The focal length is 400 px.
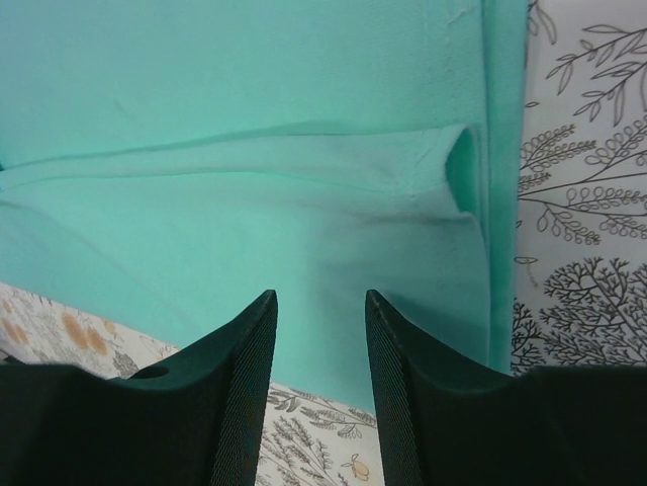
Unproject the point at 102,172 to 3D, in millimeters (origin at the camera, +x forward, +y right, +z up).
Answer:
(236, -132, 45)

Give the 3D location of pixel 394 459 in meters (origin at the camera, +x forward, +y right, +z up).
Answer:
(0.085, 0.015, -0.045)

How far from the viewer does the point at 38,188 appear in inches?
11.26

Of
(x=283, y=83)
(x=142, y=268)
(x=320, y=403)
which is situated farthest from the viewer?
(x=142, y=268)

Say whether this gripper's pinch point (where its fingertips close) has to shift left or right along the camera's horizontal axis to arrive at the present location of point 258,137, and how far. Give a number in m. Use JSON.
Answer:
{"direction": "left", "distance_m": 0.025}

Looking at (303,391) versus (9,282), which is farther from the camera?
(9,282)

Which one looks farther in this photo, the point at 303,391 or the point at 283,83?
the point at 303,391

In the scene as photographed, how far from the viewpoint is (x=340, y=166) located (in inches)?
5.67

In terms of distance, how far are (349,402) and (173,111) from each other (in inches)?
6.41

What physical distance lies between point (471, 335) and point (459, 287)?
0.020m

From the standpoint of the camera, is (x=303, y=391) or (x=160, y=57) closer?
(x=160, y=57)

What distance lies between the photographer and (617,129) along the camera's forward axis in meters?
0.100

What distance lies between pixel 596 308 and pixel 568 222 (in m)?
0.028

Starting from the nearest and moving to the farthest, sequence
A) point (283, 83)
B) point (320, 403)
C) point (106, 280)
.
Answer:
1. point (283, 83)
2. point (320, 403)
3. point (106, 280)

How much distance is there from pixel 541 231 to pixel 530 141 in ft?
0.089

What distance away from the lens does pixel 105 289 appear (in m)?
0.299

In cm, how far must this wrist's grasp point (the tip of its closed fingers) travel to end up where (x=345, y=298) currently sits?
2.4

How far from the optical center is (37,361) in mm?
492

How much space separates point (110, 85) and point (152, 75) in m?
0.037

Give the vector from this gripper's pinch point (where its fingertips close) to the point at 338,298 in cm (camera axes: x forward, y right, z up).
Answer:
(2.3, 0.8, -0.3)

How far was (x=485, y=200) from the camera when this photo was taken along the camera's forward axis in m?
0.123

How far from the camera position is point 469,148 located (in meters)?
0.119

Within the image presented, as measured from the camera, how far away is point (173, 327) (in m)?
0.263

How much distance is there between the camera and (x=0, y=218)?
0.354 m

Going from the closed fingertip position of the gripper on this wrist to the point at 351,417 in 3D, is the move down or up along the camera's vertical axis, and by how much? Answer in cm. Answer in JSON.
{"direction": "down", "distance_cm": 6.7}

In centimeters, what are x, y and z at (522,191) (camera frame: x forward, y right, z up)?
(11.7, 5.9, 1.7)
